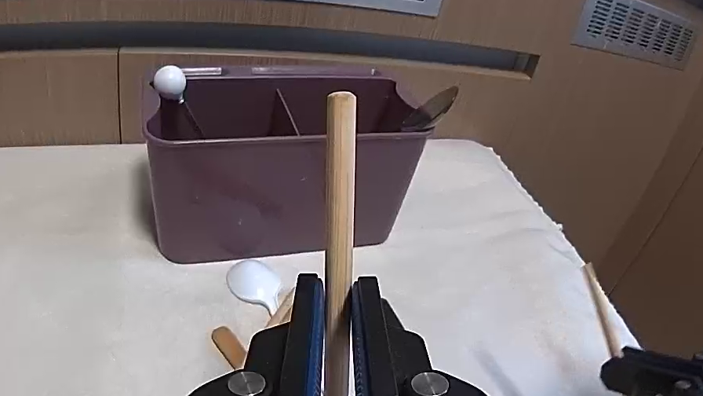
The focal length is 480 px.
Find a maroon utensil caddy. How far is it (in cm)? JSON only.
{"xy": [282, 172], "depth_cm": 29.7}
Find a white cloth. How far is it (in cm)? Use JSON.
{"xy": [19, 298], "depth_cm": 25.9}
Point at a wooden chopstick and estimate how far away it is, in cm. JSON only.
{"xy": [336, 227], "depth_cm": 11.7}
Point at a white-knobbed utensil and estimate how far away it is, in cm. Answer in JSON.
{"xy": [169, 86], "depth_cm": 29.5}
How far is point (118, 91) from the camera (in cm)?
39.8
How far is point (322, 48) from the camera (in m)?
0.441
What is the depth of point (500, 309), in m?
0.337
